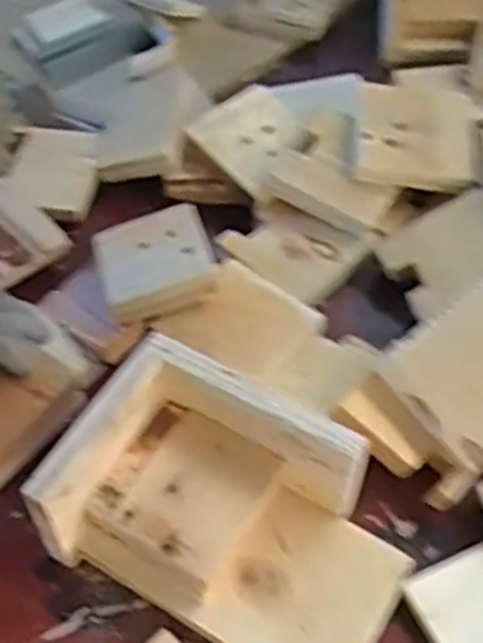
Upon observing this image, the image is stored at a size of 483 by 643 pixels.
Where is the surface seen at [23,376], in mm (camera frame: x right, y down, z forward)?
(-135, 34, 506)

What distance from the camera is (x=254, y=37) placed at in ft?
2.54

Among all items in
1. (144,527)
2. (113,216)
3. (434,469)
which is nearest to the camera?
(144,527)

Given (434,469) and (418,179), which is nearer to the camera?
(434,469)

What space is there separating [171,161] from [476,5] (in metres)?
0.34

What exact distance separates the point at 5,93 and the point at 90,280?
26.5cm

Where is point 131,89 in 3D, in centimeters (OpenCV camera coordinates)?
(-9.9, -20.6, 74.7)

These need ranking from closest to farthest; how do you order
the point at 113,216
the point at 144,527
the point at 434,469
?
1. the point at 144,527
2. the point at 434,469
3. the point at 113,216

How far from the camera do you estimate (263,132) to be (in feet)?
2.25

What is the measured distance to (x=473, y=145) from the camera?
65.2 cm

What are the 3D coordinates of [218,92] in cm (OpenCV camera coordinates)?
(-2.2, -20.4, 75.5)

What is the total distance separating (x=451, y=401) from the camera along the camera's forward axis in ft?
1.70

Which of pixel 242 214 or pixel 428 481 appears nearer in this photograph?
pixel 428 481

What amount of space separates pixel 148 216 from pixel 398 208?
19.0cm

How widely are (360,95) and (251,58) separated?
128 millimetres

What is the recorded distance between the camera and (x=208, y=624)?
47.5 cm

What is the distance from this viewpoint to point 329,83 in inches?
27.99

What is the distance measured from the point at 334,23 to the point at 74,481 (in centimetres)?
54.7

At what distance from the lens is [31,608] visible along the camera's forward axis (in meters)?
0.49

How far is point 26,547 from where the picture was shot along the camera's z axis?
1.692ft

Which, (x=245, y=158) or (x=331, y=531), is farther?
(x=245, y=158)

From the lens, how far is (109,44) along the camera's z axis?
0.76m

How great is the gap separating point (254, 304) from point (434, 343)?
4.80 inches
